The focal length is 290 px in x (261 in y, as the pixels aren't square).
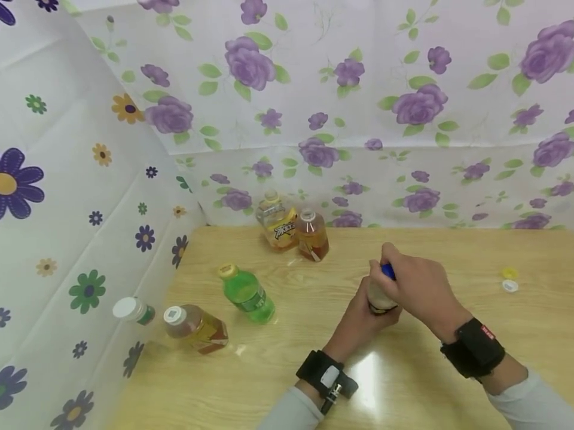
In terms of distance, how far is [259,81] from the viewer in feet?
1.662

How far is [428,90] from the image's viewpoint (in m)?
0.462

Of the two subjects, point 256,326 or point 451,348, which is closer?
point 451,348

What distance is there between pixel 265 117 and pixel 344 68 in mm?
173

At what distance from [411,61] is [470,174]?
292mm

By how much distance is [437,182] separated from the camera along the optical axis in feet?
2.015

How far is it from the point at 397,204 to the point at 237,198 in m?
0.399

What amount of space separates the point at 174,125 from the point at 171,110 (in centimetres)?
3.2

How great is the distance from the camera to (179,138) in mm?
608

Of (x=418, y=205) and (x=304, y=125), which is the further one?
(x=418, y=205)

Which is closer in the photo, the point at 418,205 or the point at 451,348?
the point at 451,348

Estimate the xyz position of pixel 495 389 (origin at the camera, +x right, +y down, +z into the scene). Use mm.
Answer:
(251, 234, 328)

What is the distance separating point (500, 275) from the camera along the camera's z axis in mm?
623

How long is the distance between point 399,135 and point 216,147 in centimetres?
36.4

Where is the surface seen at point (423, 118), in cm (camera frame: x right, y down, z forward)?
(24.2, -19.1, 49.8)

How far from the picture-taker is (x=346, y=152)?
595 mm

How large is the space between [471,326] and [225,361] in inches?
18.74

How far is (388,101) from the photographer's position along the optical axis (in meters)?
0.489

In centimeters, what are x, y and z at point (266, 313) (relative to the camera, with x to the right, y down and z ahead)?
(-4.4, 23.7, 64.6)

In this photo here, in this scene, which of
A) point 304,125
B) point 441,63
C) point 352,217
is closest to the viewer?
point 441,63

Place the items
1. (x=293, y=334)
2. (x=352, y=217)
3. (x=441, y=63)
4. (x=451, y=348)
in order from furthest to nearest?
1. (x=352, y=217)
2. (x=293, y=334)
3. (x=441, y=63)
4. (x=451, y=348)

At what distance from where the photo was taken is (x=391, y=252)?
0.418m

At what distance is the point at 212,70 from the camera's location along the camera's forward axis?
504mm
